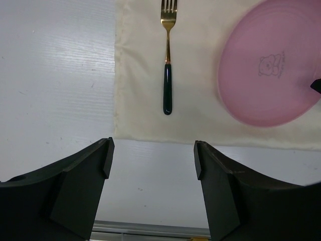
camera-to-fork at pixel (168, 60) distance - 0.312 m
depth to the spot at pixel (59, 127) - 0.338 m
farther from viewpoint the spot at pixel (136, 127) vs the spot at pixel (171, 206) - The spot at pixel (171, 206)
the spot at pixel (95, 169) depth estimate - 0.120 m
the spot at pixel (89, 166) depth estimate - 0.110 m
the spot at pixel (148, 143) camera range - 0.355 m
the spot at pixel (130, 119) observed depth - 0.336 m
